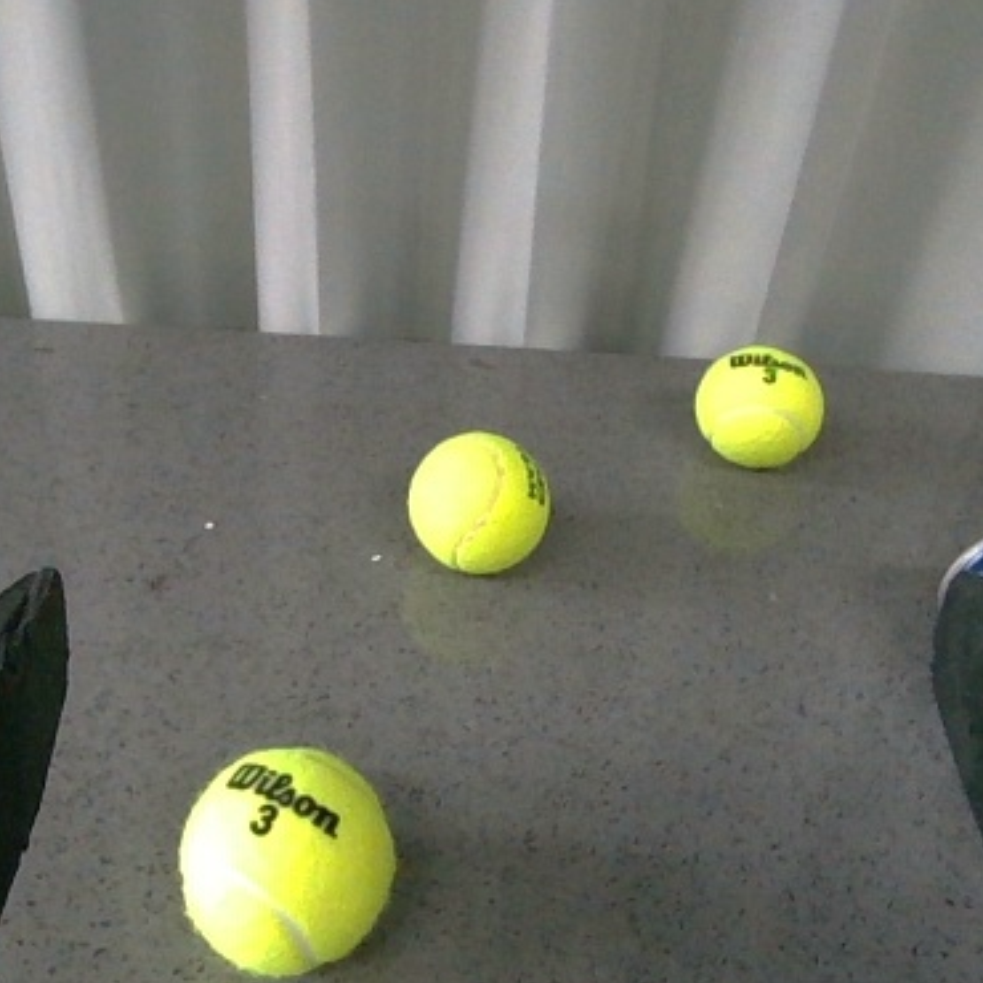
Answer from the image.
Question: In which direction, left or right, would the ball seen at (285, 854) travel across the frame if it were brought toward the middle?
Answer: Right.

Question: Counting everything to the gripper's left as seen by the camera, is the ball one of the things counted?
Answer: Yes.

